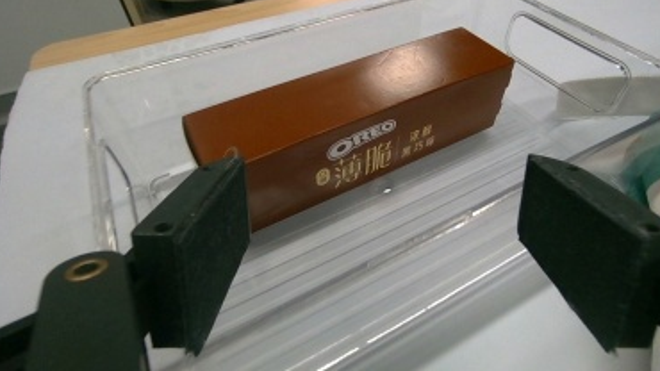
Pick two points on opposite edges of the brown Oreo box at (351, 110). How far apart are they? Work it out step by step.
Physical size ≈ 6.7 cm
Edge pixels: (337, 66), (373, 176)
Size in pixels = √((373 − 337)² + (176 − 66)²) = 116 px
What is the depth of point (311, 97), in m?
0.20
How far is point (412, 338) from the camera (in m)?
0.18
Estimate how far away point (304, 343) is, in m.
0.17
